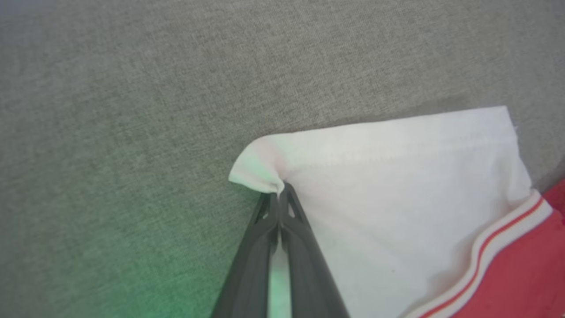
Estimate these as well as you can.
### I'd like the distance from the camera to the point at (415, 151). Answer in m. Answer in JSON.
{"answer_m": 0.11}

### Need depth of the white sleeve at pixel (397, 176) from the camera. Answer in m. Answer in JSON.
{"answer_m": 0.11}

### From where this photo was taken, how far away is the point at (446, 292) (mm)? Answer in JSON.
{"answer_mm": 104}

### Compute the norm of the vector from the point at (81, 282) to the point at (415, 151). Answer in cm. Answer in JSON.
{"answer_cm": 16}

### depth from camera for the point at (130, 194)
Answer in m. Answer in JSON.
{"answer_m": 0.09}

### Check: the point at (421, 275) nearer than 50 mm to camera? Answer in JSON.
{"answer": false}

